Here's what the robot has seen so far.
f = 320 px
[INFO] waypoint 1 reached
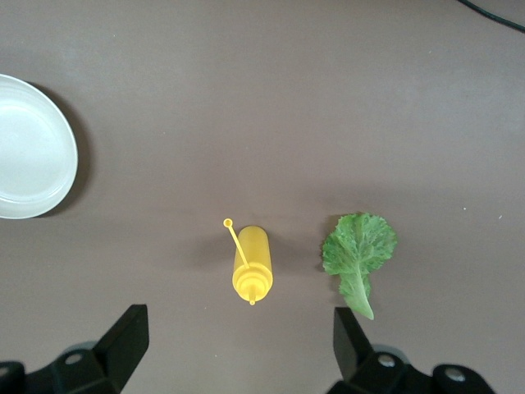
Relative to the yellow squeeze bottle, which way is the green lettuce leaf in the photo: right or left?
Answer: Right
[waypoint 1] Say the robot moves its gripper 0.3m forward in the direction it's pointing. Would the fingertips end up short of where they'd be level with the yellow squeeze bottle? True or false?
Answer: False
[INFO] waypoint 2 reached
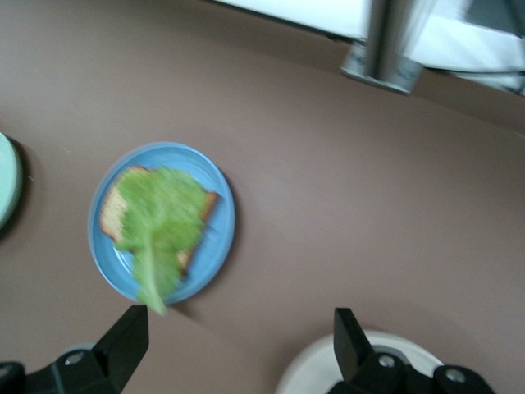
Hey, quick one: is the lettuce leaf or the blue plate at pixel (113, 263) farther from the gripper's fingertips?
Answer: The blue plate
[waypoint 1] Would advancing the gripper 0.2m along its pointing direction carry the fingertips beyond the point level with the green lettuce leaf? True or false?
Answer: False
